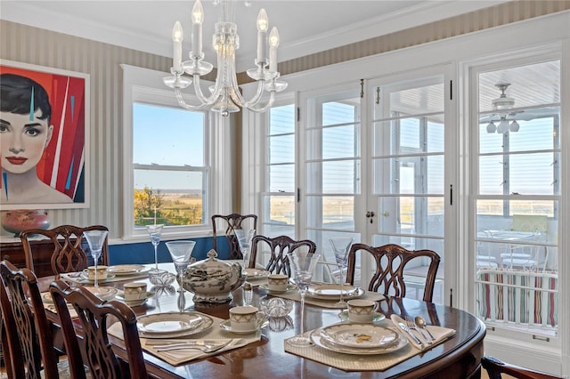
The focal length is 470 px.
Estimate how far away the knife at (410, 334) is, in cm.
145.0
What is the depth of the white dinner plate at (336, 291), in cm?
202.5
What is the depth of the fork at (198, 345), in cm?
132.2
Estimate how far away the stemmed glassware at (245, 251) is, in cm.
224.4
